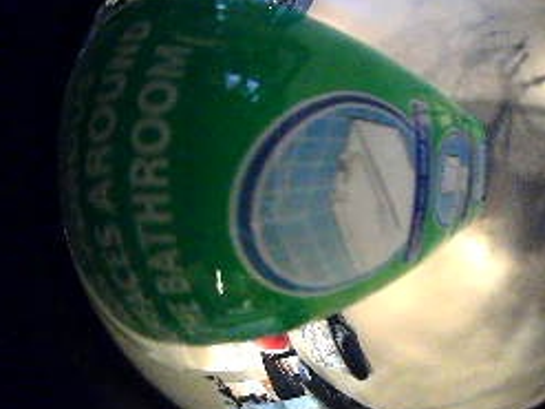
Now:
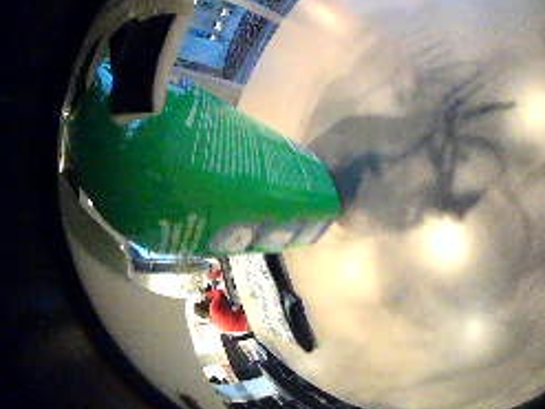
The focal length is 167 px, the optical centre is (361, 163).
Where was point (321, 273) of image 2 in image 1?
[379, 308]
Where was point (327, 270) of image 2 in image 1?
[387, 306]
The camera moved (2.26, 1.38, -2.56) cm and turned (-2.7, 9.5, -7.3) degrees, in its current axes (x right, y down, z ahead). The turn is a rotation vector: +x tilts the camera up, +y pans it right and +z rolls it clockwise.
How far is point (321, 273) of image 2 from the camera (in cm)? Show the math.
Same point in image 1: (379, 308)
Lens distortion: too large to triangulate
Depth by eye: about 16.4 cm
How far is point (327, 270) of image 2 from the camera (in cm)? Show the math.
Same point in image 1: (387, 306)
Lens distortion: too large to triangulate
Depth by eye: about 15.8 cm
